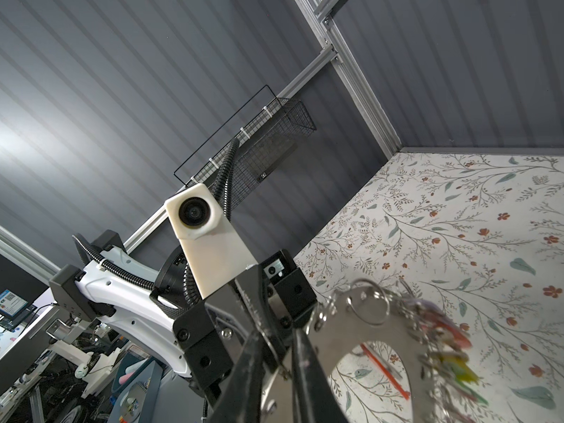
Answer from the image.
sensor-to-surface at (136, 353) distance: 93.3 centimetres
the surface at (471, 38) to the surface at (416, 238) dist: 36.9 centimetres
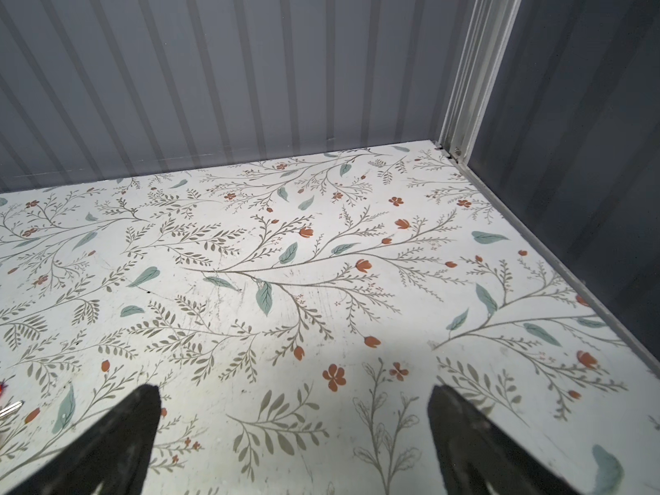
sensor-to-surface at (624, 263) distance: 27.7 centimetres
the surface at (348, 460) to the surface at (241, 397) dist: 7.9 centimetres
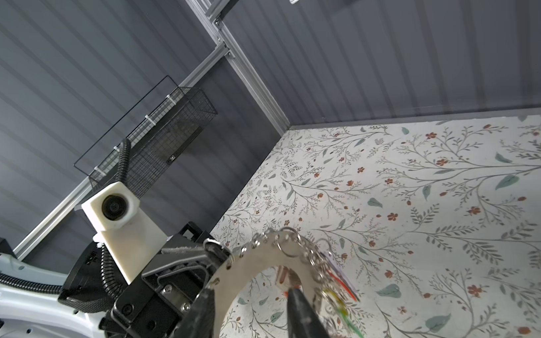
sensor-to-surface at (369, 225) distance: 44.2 centimetres
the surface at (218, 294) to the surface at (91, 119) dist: 70.1 centimetres
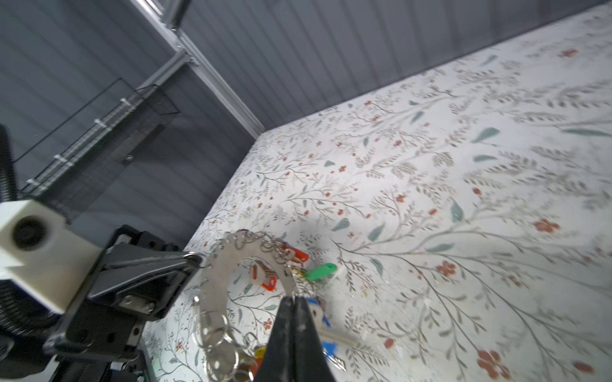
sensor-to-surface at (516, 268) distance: 19.3 centimetres
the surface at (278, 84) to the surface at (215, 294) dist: 67.1 centimetres
